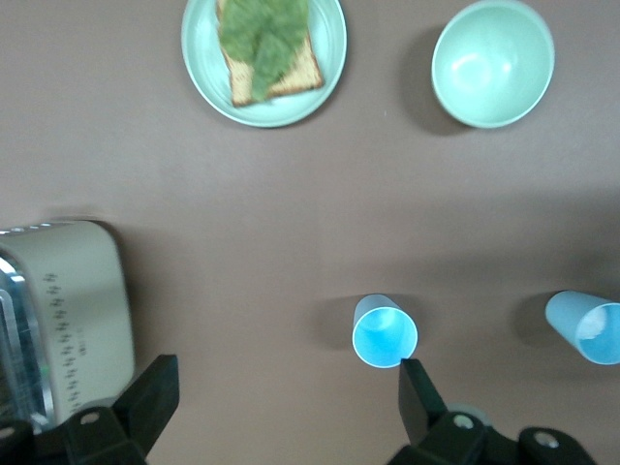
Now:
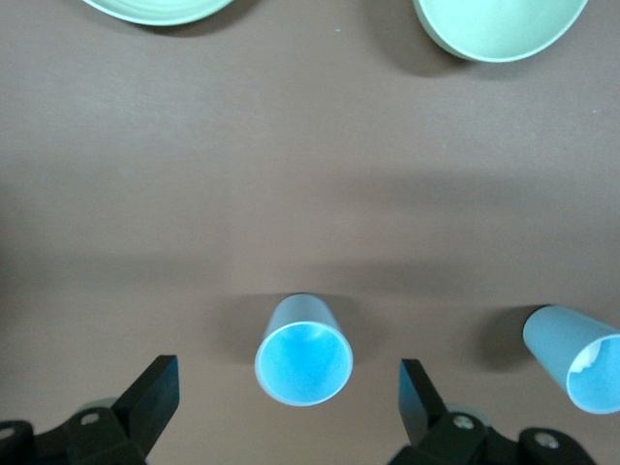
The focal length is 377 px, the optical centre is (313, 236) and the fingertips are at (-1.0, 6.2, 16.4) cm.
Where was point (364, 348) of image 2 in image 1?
[424, 333]
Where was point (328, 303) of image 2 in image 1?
[396, 300]
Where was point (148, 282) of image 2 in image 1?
[265, 293]
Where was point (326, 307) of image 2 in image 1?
[394, 302]
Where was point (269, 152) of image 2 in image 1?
[345, 196]
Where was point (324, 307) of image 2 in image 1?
[392, 302]
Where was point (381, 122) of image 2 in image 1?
[420, 169]
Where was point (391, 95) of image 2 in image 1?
[426, 151]
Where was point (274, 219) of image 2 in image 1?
[351, 241]
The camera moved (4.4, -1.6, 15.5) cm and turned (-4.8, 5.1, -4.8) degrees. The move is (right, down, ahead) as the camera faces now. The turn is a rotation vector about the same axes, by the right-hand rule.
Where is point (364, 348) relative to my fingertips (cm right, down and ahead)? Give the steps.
In image 1: (424, 333)
Lens distortion: small
Corrected for the turn = (424, 333) rotated by (4.8, -5.1, 4.8) degrees = (380, 306)
Shift in y = 306 - 348 = -42 px
Pixels from centre = 306 - 236 = 70 px
Depth = (focal length * move down - pixels from centre * move ahead) / shift = (377 * (-1.6) - 70 * 15.5) / (-42) = (-603.2 - 1085) / (-42) = -1688.2 / (-42) = 40.2 cm
Right of the camera = (x - centre x) * depth / focal length = (364 - 313) * 40.2 / 377 = 5.4 cm
Down from the camera = (y - centre y) * depth / focal length = (348 - 236) * 40.2 / 377 = 11.9 cm
Offset = (right, down, depth) - fingertips = (5.4, 11.9, 40.2) - (-1.0, 6.2, 16.4) = (6.4, 5.7, 23.8) cm
Between the fingers? no
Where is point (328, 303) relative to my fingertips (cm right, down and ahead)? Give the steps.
In image 1: (396, 300)
Lens distortion: small
Corrected for the turn = (396, 300) rotated by (4.8, -5.1, 4.8) degrees = (357, 272)
Shift in y = 272 - 303 = -31 px
Pixels from centre = 272 - 236 = 36 px
Depth = (focal length * move down - pixels from centre * move ahead) / shift = (377 * (-1.6) - 36 * 15.5) / (-31) = (-603.2 - 558) / (-31) = -1161.2 / (-31) = 37.5 cm
Right of the camera = (x - centre x) * depth / focal length = (328 - 313) * 37.5 / 377 = 1.5 cm
Down from the camera = (y - centre y) * depth / focal length = (303 - 236) * 37.5 / 377 = 6.7 cm
Offset = (right, down, depth) - fingertips = (1.5, 6.7, 37.5) - (-1.0, 6.2, 16.4) = (2.5, 0.5, 21.1) cm
Between the fingers? no
